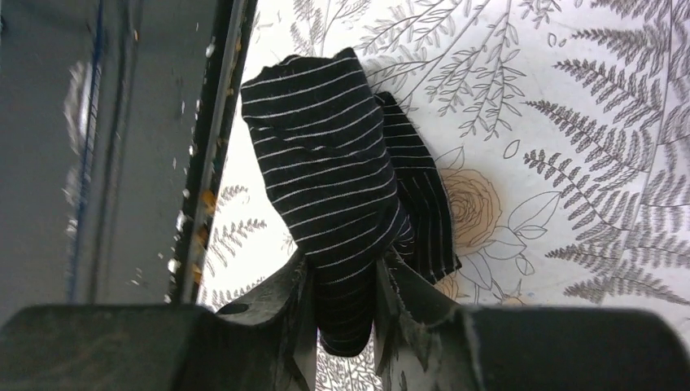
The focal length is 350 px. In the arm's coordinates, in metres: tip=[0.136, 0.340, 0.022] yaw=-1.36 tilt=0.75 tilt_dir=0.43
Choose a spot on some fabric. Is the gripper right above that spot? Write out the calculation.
Fabric: pixel (348, 167)
Where the gripper would land: (355, 231)
Error right in the image ≈ 0.008 m
Error up in the image ≈ 0.034 m
Image right, in the arm's axes = (cos(yaw), sin(yaw)) = (cos(-1.36), sin(-1.36)) = (0.209, -0.978)
Image up, in the arm's axes = (-sin(yaw), cos(yaw)) = (0.978, 0.209)
Move = error right × image right + error up × image up = 0.008 × (0.209, -0.978) + 0.034 × (0.978, 0.209) = (0.035, -0.001) m
Target = tip + move = (0.136, 0.340) + (0.035, -0.001) = (0.171, 0.339) m
Distance to move = √(0.035² + (-0.001)²) = 0.035 m
Lined up (within 0.02 m)? 0.035 ≥ 0.02, so no
